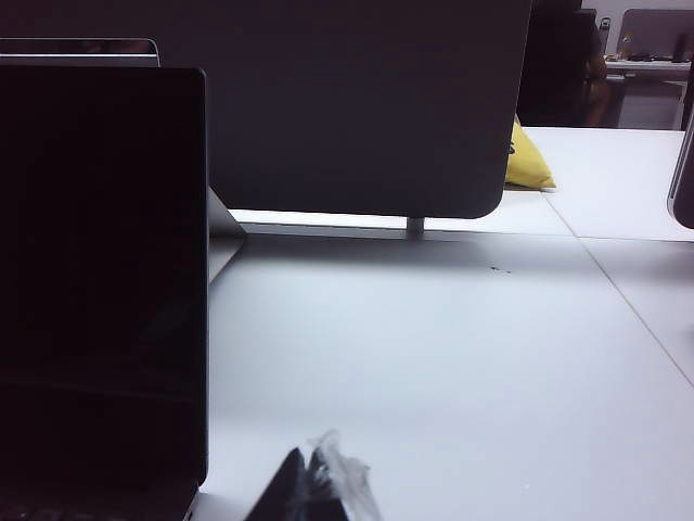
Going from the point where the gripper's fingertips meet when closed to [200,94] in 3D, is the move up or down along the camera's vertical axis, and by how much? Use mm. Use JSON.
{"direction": "up", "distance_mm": 115}

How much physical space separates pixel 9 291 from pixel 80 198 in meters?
0.066

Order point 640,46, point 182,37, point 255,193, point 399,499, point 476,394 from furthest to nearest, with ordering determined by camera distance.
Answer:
1. point 640,46
2. point 255,193
3. point 182,37
4. point 476,394
5. point 399,499

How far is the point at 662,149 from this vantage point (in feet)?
3.652

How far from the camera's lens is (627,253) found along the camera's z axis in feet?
1.967

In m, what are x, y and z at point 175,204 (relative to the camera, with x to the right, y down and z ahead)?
(-0.088, -0.027, 0.245)

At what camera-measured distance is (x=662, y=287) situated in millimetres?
522

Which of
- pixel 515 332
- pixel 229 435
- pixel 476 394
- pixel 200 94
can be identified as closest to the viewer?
pixel 200 94

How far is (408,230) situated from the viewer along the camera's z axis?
0.655 metres

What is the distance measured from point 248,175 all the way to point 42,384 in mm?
388

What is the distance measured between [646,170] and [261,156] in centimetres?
75.4

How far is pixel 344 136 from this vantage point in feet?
1.920

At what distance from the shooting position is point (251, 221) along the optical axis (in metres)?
0.676

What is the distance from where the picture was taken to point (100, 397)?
10.62 inches

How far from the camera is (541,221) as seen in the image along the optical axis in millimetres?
692

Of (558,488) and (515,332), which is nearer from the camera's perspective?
(558,488)

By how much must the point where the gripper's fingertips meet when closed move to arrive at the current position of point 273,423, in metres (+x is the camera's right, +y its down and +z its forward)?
(-0.045, 0.074, 0.238)

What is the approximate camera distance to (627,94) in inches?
179.90

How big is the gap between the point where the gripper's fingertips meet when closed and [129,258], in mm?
192

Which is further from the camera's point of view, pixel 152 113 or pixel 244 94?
pixel 244 94

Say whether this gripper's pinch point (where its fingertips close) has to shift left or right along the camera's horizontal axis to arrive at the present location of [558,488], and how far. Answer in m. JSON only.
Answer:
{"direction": "right", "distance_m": 0.129}

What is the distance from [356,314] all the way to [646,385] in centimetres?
24.1

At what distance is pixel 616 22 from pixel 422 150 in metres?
4.858

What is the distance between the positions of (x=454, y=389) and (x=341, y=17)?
0.399m

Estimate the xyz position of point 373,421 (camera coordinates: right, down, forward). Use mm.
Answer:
(14, 111, 337)

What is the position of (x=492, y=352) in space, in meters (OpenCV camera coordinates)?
(0.116, 0.078, 0.412)

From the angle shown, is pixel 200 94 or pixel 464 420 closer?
pixel 200 94
